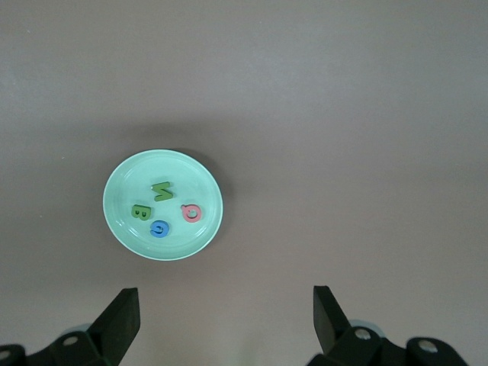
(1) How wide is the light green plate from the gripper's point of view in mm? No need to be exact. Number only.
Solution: 197
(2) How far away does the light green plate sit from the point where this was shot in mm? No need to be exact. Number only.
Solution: 509
